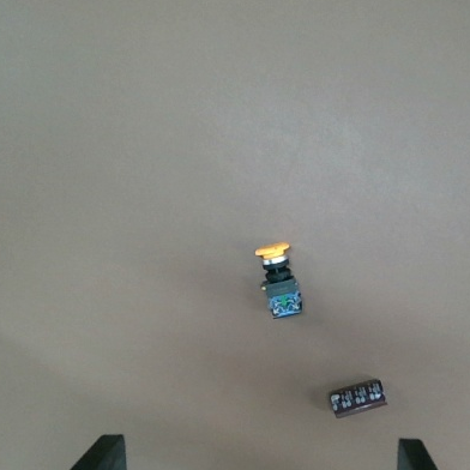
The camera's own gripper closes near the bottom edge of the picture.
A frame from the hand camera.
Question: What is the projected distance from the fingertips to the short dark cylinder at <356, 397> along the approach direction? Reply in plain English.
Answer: To be level with the short dark cylinder at <356, 397>, the gripper must still advance 35.9 cm.

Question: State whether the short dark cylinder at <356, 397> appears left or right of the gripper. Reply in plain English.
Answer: To reach the short dark cylinder at <356, 397>, the hand has to go right.

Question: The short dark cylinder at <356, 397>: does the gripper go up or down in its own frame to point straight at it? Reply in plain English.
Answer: For pointing at the short dark cylinder at <356, 397>, the required vertical shift in the tool frame is down.

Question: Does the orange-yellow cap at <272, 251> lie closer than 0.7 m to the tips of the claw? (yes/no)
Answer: yes

